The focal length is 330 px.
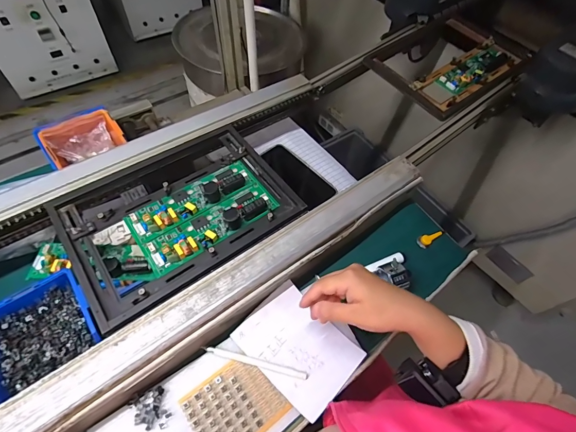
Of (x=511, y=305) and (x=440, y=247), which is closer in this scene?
(x=440, y=247)

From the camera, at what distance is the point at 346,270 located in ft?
1.186

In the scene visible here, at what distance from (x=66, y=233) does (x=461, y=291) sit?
1375 mm

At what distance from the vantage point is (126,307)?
412mm

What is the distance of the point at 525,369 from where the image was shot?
34.6 centimetres

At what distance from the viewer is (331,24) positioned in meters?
1.302

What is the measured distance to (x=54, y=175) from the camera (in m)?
0.527

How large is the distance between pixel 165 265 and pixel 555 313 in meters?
1.523

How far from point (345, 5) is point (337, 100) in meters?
0.370

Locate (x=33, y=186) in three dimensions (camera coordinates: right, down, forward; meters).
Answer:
(-0.381, -0.046, 0.508)

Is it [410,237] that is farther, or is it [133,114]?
[133,114]

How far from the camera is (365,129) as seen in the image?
1395 mm

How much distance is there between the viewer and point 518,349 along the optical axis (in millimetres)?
1375

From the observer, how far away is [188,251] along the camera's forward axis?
0.445 meters

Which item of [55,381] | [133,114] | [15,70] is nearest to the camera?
[55,381]

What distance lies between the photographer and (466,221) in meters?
1.140

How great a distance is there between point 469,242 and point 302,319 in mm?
958

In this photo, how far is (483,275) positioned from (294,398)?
3.796 ft

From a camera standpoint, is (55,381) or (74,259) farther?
(74,259)

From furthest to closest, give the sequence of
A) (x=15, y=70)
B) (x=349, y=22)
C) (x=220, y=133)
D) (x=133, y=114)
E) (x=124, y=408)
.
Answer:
(x=15, y=70) > (x=349, y=22) > (x=133, y=114) > (x=220, y=133) > (x=124, y=408)

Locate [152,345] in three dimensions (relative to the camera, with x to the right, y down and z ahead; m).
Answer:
(-0.149, 0.142, 0.377)

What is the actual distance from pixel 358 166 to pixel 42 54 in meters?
1.703

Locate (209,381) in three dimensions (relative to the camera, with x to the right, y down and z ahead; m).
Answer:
(-0.094, 0.198, 0.407)
